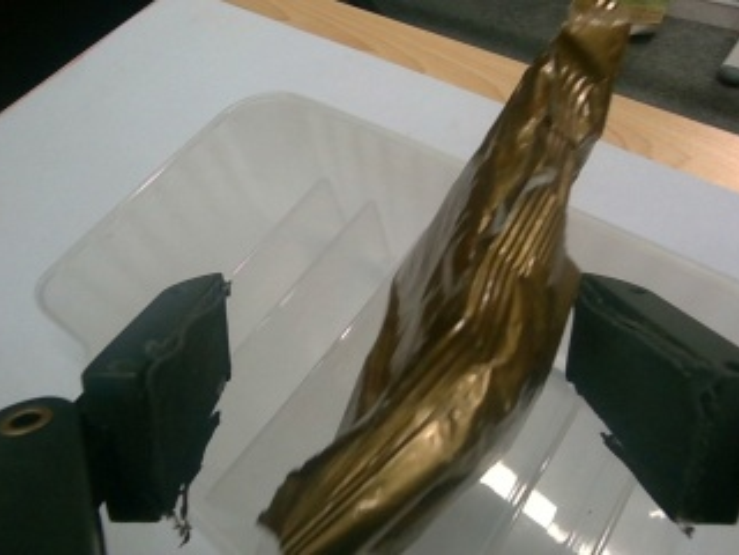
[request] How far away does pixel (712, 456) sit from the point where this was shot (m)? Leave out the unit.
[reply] 0.07
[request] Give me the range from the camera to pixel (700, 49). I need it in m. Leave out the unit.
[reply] 1.21
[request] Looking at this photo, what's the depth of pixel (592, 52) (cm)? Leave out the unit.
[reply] 7
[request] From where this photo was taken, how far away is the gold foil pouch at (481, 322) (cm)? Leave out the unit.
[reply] 7
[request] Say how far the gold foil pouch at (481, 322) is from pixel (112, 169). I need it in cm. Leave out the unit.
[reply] 34
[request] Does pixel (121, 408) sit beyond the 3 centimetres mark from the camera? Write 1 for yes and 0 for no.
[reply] 1
